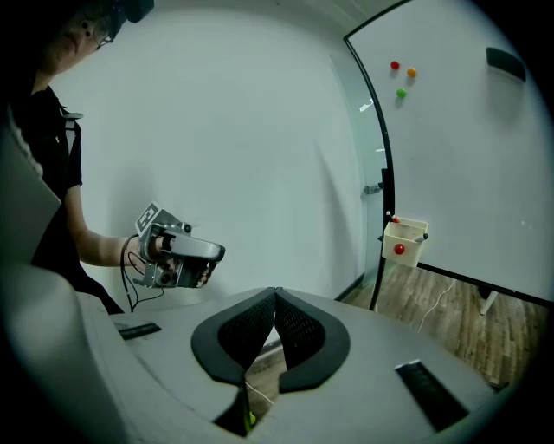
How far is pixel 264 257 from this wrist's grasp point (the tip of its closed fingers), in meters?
0.574

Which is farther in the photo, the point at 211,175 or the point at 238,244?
the point at 238,244

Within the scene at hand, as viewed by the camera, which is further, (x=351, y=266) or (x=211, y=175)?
(x=351, y=266)

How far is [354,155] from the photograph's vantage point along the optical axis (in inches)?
36.58

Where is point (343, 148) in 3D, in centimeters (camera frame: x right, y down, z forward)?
(48.9, -54.3, 85.7)

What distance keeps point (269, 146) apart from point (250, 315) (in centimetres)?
68.4

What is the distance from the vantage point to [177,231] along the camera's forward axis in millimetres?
196

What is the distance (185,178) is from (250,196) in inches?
11.43

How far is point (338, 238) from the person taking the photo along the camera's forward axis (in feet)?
3.043

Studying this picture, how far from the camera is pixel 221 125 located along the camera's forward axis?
48.5 cm

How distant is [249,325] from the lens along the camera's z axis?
7.6cm

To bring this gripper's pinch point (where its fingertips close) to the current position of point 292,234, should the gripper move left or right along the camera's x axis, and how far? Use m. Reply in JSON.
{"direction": "right", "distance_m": 0.084}

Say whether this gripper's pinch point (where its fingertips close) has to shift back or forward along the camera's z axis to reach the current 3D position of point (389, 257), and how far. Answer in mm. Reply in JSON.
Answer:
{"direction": "forward", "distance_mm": 214}

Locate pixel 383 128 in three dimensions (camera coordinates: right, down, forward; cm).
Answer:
(33.9, -29.8, 30.4)

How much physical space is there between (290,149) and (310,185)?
231 millimetres

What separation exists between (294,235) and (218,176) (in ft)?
1.609

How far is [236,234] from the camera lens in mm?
582

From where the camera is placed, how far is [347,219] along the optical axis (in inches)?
37.56

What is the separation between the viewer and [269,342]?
2.390 ft

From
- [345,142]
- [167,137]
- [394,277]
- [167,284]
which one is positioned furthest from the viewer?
[394,277]

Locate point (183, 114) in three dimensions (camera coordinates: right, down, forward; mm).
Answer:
(-411, -466, 402)

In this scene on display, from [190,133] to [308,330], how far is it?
69.3 centimetres

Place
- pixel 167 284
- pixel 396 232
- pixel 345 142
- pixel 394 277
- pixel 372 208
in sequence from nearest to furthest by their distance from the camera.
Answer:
pixel 167 284
pixel 396 232
pixel 345 142
pixel 372 208
pixel 394 277

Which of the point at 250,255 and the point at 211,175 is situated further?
the point at 250,255

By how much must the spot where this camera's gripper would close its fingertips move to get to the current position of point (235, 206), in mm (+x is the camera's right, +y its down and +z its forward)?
(-182, -116, 460)

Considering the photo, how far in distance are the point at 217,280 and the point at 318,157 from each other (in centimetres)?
88.3

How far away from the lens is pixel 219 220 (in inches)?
21.27
